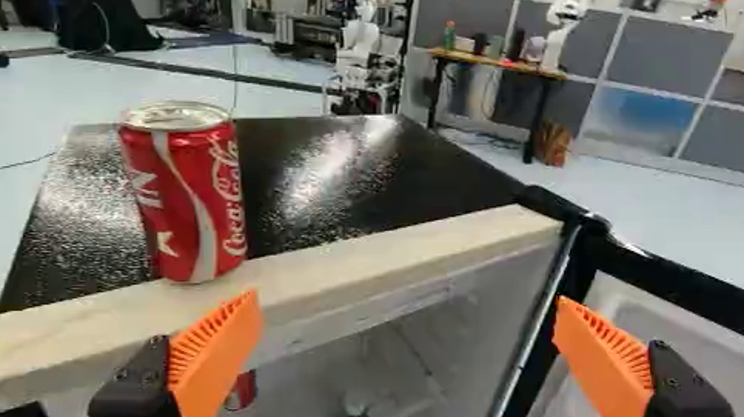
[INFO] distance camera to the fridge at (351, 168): 43.6cm
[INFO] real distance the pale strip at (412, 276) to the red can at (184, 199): 16.3cm
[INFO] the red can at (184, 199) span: 10.7cm
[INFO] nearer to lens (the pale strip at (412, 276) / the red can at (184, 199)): the red can
